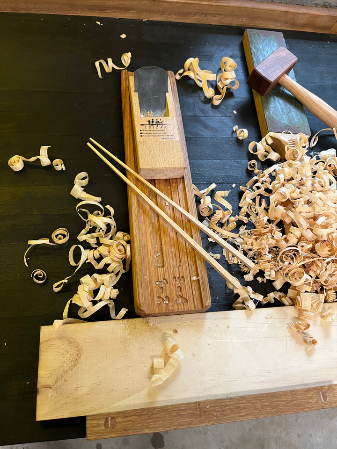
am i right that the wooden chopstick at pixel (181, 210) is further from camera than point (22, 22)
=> no
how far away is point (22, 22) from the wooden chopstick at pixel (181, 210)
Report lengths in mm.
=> approx. 381 millimetres
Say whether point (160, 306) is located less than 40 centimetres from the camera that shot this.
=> no
